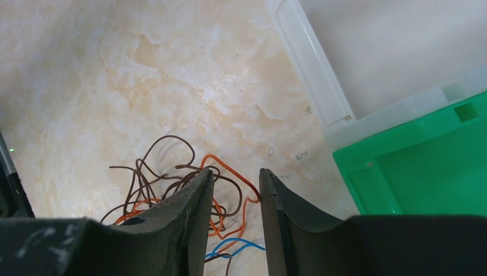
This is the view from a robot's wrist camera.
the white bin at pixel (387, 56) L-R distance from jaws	11.1 cm right
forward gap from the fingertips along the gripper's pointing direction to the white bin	8.4 cm
